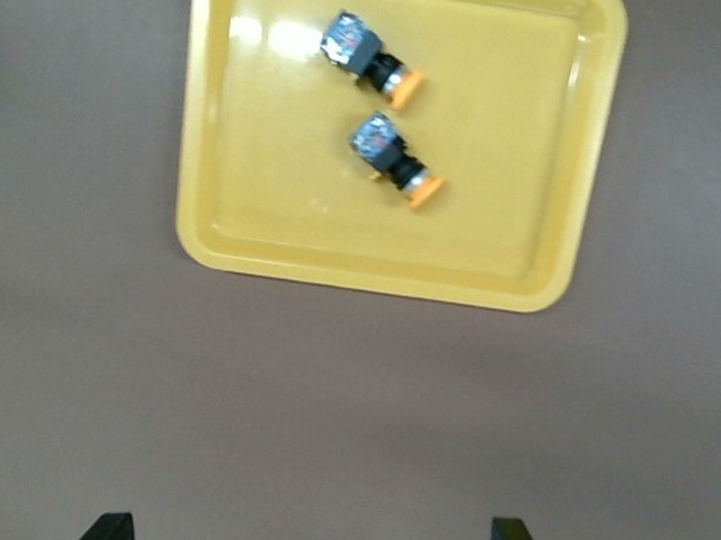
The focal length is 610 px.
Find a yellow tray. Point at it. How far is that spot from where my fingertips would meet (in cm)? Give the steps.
Where the fingertips would meet: at (318, 531), depth ≈ 16.4 cm
Yellow tray: at (384, 280), depth ≈ 51.6 cm
Ahead = object depth - fingertip depth = 51.6 - 16.4 = 35.2 cm
Right of the fingertips ≈ 3.3 cm
Down from the fingertips ≈ -8.5 cm
Straight-line distance = √(ahead² + right² + down²) = √(35.2² + 3.3² + (-8.5)²) = 36.4 cm
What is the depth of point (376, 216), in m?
0.523
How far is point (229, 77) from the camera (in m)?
0.496
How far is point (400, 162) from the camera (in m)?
0.485
